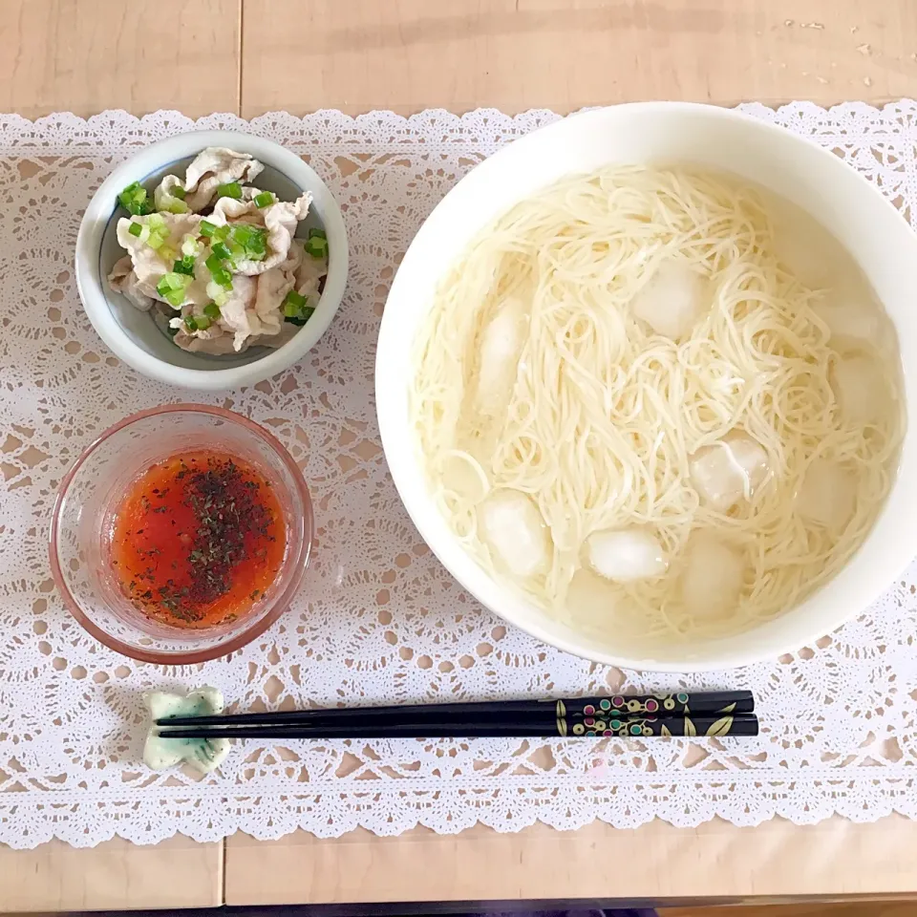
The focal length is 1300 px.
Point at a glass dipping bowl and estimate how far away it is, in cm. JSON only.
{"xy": [101, 507], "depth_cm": 48.1}
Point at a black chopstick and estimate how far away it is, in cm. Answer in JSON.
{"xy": [474, 728], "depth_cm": 46.4}
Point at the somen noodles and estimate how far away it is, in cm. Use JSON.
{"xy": [659, 403], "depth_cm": 46.8}
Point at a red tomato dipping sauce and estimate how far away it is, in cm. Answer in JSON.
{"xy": [199, 540], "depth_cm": 48.0}
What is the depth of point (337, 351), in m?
0.493
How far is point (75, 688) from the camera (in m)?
0.475
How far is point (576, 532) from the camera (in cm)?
46.4
